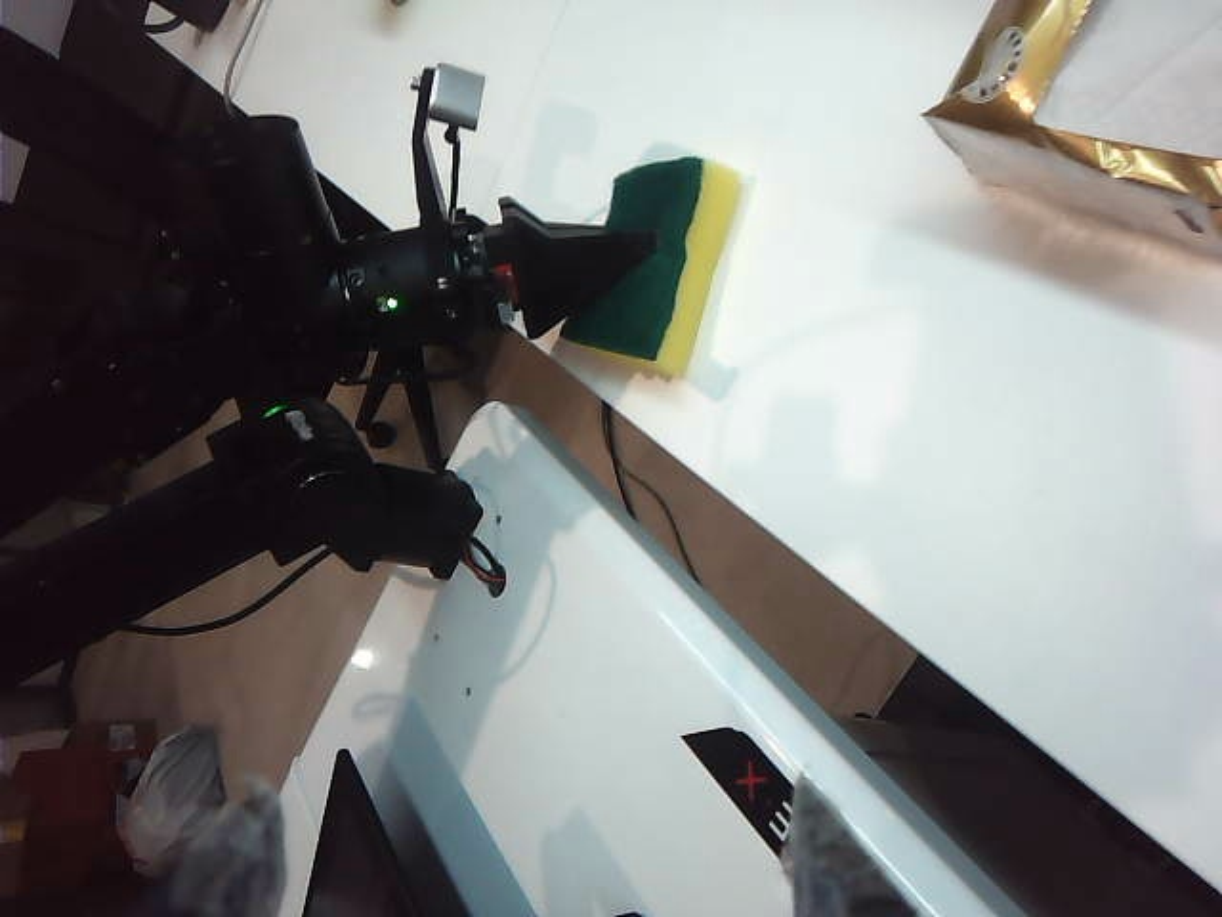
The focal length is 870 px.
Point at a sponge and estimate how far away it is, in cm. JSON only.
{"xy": [680, 199], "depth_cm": 44.6}
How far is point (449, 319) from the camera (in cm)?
42.8
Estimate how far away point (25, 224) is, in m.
3.355
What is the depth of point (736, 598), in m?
1.400
